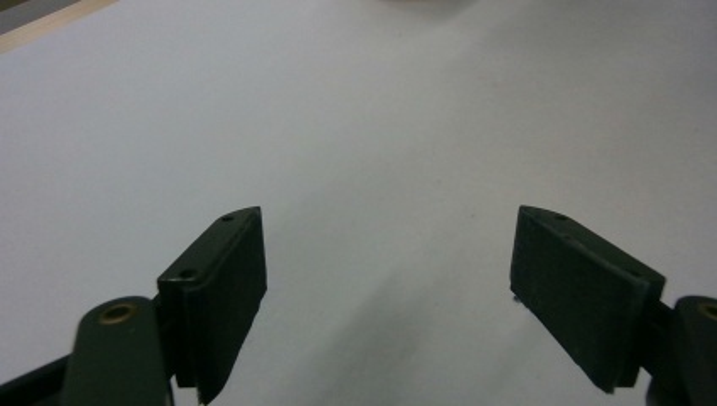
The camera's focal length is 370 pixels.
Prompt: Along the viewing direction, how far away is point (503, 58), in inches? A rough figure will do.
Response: 9in

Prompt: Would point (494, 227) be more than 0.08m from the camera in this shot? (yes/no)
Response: yes

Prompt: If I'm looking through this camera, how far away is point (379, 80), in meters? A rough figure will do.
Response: 0.23m

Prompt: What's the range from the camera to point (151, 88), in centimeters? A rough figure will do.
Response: 25cm

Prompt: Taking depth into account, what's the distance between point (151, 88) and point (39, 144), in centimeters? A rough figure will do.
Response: 7cm

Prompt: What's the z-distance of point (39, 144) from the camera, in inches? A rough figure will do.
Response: 9in

